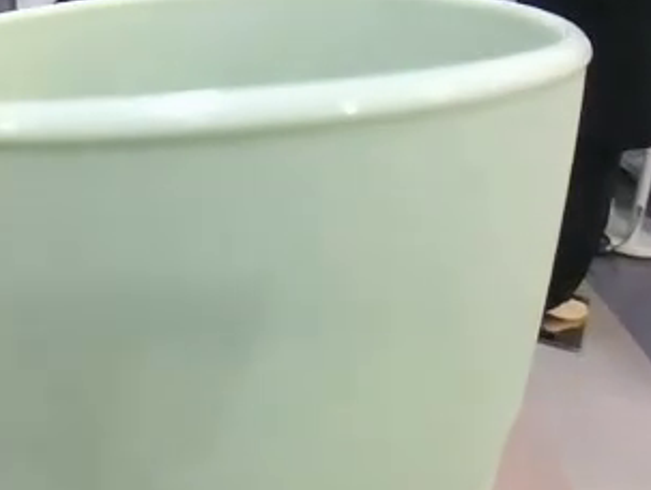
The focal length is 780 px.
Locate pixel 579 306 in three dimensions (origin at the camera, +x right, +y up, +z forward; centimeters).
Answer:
(76.3, -17.5, 225.5)

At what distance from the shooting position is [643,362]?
2103 millimetres

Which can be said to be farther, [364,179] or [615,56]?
[615,56]

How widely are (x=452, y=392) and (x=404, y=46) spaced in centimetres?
6.3

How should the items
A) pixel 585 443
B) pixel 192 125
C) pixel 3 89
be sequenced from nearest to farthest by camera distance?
pixel 192 125
pixel 3 89
pixel 585 443

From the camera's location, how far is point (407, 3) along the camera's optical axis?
0.371 feet

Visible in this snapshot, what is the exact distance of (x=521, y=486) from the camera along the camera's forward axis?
1.223 feet

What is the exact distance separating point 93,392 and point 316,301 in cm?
1.9

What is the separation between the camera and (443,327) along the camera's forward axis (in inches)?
2.56

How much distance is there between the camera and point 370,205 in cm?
5.6

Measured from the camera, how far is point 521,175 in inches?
2.54

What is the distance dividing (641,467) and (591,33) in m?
1.026

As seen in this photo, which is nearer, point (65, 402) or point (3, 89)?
point (65, 402)

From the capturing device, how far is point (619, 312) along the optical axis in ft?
7.667

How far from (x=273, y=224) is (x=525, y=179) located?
0.077ft

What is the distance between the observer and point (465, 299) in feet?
0.214

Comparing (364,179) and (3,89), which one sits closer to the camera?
(364,179)

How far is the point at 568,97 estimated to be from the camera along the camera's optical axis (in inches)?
2.66

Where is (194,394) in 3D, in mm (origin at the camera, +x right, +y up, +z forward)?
(-10, -12, 59)

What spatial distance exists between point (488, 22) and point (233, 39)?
0.148ft

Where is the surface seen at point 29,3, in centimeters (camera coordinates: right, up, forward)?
(-140.2, 119.0, 345.7)

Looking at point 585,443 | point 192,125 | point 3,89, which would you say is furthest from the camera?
point 585,443

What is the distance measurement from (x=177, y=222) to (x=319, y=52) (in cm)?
7.8
